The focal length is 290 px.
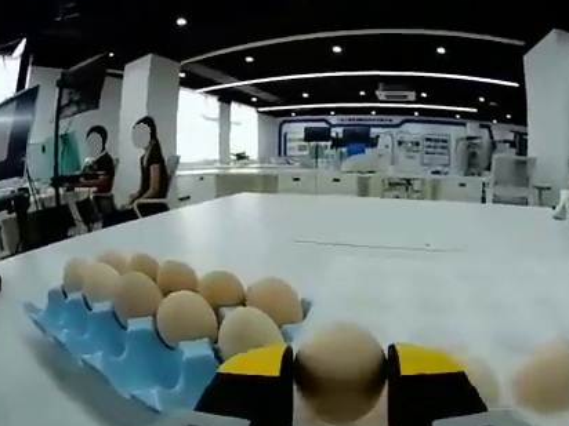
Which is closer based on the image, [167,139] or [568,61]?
[568,61]

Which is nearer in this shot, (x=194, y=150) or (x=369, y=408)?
(x=369, y=408)

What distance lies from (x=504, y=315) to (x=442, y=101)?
5944mm

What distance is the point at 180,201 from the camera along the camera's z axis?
3.59m

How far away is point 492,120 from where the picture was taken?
14.821 ft

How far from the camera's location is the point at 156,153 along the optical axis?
212.7cm

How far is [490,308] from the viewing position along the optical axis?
0.576 feet

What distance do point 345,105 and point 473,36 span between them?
2.89 meters

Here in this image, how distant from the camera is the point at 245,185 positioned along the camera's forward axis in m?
3.58

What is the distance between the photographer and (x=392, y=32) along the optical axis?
3162mm

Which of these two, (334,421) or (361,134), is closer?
(334,421)

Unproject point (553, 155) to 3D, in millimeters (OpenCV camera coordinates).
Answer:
(2944, -666, 2173)

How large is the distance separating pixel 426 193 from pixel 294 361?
3.01 meters

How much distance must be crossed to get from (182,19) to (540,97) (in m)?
4.50

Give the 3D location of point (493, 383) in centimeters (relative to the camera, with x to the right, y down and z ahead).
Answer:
(8.8, 7.9, 8.8)

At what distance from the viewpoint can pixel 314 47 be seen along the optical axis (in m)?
4.22

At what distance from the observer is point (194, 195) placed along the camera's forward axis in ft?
11.10
